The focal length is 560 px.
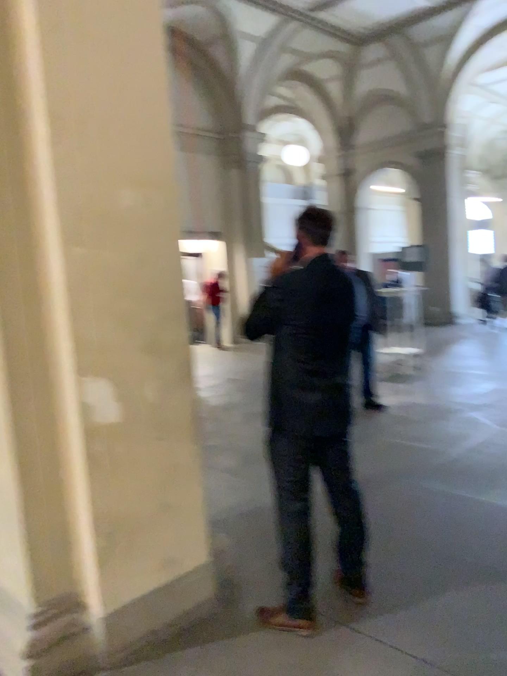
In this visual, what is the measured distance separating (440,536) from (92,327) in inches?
87.4

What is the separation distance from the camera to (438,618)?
2.40m

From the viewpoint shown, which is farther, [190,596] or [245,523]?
[245,523]

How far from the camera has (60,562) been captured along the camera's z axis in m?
2.28

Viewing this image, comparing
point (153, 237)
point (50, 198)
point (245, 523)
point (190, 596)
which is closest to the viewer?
point (50, 198)

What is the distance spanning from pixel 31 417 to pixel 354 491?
1416mm

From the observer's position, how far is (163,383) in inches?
95.2

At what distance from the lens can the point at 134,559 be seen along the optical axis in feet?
7.63

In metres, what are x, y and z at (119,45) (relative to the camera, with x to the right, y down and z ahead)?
(-0.54, -1.15, 2.23)

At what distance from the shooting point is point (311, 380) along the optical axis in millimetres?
2305

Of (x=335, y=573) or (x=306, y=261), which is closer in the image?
(x=306, y=261)

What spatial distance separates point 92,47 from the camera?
2.15m

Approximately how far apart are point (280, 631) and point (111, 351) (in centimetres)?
137

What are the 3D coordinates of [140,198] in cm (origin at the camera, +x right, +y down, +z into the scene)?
(-47, -57, 231)

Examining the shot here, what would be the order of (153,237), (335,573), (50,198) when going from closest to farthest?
(50,198) → (153,237) → (335,573)

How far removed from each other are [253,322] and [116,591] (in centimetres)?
122

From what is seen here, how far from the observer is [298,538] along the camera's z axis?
2.34 m

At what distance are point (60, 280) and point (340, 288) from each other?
1101mm

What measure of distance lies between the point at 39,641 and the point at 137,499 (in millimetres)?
624

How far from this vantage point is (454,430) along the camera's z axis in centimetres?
493

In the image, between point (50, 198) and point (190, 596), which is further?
point (190, 596)

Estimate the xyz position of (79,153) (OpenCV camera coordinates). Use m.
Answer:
(-0.66, -0.69, 2.12)

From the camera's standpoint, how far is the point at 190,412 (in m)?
2.54
